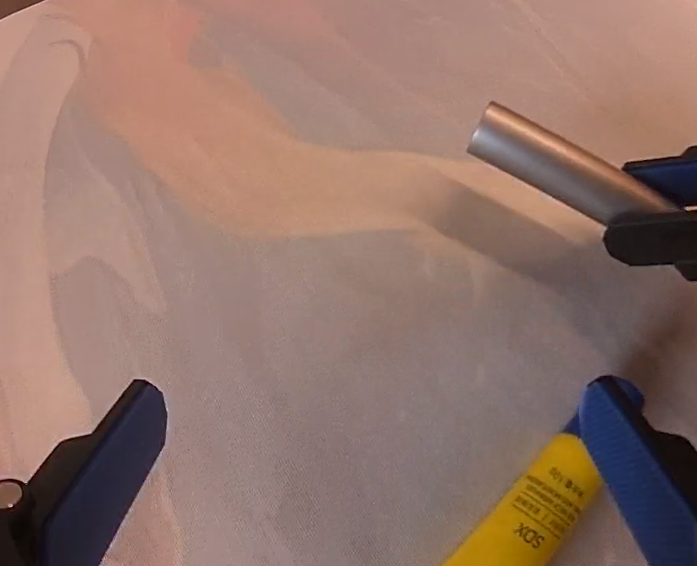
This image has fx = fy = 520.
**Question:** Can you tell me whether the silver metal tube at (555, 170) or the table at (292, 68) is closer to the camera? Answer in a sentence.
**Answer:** That would be the silver metal tube.

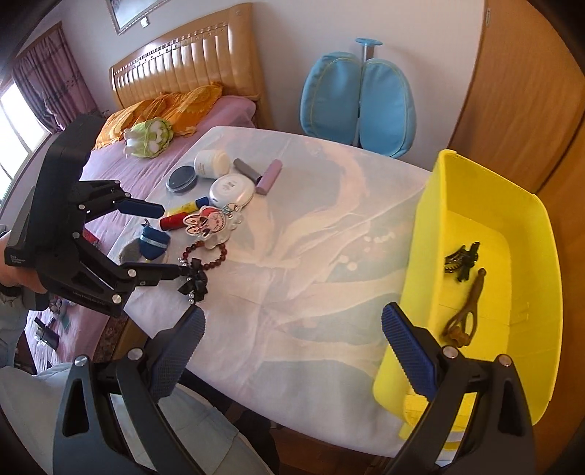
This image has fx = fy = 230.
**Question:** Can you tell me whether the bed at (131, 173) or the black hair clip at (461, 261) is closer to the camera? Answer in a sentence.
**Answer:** That would be the black hair clip.

